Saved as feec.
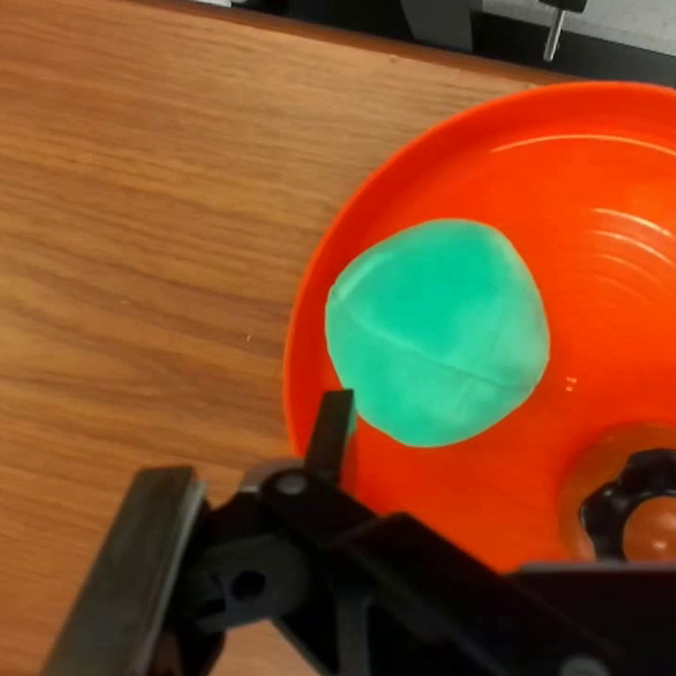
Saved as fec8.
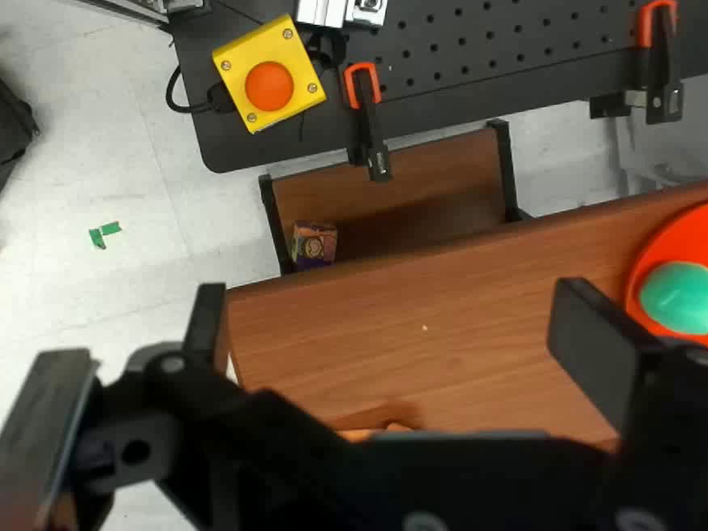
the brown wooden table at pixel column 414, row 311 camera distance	57 centimeters
